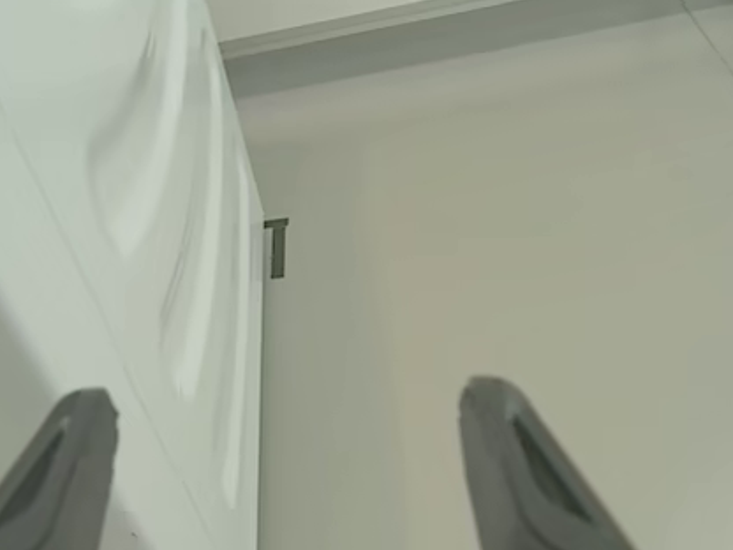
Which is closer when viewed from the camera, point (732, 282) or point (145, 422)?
point (145, 422)

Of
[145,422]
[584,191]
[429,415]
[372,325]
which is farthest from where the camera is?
[584,191]

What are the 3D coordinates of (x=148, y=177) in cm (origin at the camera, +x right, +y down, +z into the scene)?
(-10.5, -4.7, 41.5)

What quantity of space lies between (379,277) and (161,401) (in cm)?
35.2

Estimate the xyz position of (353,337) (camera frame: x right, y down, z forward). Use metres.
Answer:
(-0.009, 0.049, 0.671)

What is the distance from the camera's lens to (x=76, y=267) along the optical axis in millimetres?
305

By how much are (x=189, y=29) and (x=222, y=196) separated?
11.2 centimetres

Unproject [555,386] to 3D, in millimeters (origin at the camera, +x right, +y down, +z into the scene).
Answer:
(132, 78, 614)

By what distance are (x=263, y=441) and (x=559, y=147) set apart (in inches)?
15.45

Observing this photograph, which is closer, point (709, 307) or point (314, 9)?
point (709, 307)

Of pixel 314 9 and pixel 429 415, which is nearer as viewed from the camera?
pixel 429 415

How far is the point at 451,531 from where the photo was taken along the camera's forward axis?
0.542 meters

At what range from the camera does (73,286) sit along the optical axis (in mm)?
299

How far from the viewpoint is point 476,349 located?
64.8 centimetres

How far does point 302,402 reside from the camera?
0.630 meters

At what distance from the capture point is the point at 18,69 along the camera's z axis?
0.912ft

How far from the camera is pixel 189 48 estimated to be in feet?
1.814

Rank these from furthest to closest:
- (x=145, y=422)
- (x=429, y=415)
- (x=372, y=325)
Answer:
(x=372, y=325) > (x=429, y=415) > (x=145, y=422)

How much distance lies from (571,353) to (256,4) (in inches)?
17.12

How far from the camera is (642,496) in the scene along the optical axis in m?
0.546

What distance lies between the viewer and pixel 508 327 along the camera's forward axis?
25.95 inches

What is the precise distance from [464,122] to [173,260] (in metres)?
0.480

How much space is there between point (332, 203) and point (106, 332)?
480 millimetres
